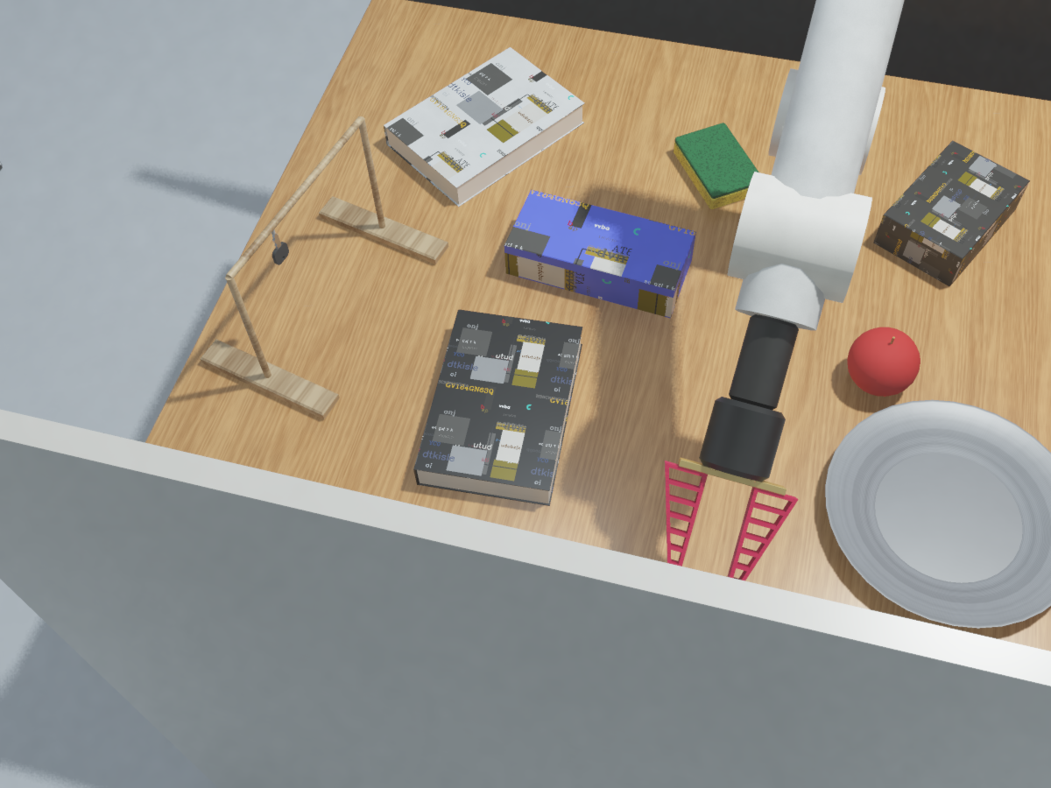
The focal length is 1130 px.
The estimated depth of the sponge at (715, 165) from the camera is 1.34m.
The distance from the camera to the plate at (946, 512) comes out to 1.12m.
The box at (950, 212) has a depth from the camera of 1.26m.
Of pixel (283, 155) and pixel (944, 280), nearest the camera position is pixel (944, 280).
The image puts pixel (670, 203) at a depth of 1.35m.
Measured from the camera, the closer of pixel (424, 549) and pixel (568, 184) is pixel (424, 549).
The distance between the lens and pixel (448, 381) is 1.18m.
